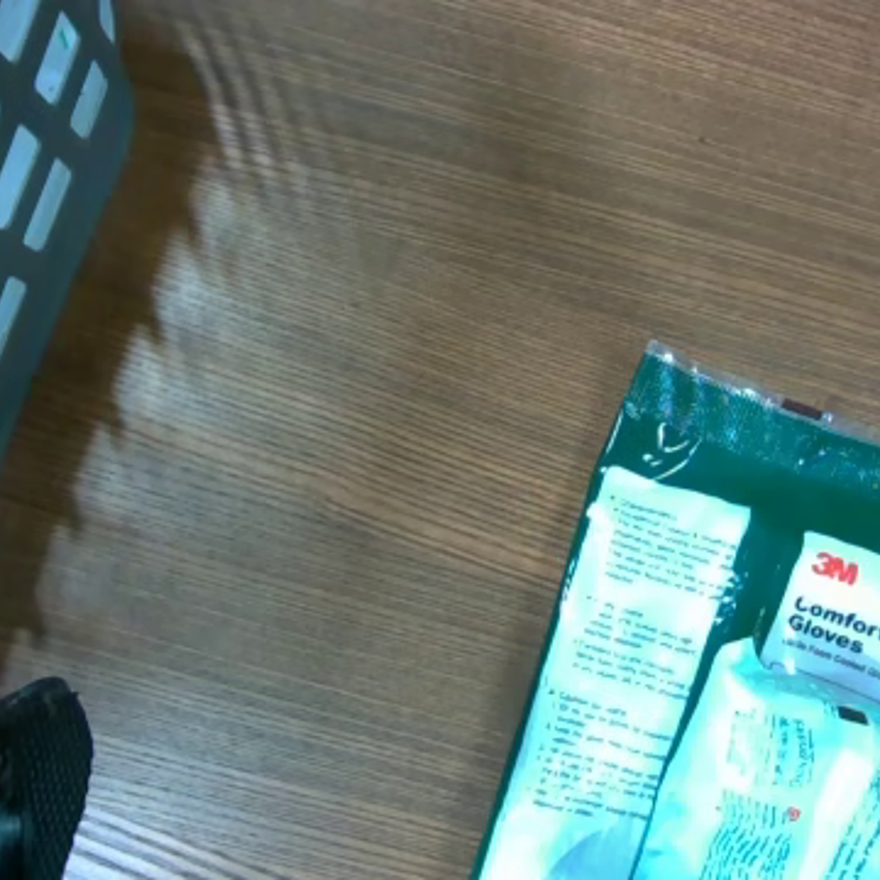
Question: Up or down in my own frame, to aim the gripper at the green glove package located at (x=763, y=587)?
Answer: down

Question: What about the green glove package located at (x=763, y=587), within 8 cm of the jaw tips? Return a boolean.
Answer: false

